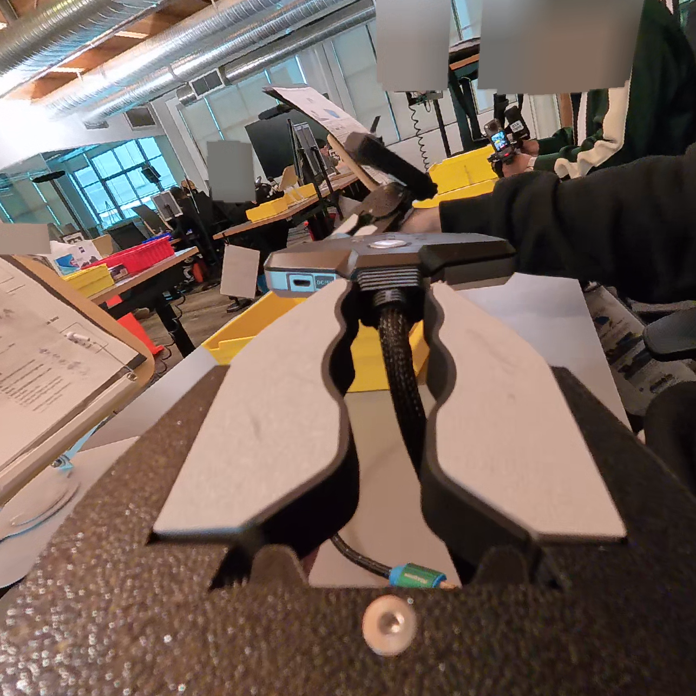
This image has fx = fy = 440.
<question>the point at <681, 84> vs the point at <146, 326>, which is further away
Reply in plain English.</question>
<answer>Farther: the point at <146, 326></answer>
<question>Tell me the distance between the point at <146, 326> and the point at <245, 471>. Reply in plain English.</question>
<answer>About 5.415 metres apart.</answer>
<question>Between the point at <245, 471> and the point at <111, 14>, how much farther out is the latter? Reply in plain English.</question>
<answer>3.696 metres farther.</answer>
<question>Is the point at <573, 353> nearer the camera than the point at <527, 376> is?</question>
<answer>No.</answer>
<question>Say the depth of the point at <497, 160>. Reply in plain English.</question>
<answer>1.204 metres, roughly.</answer>
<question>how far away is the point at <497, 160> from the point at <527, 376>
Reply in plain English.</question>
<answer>They're about 1.312 metres apart.</answer>
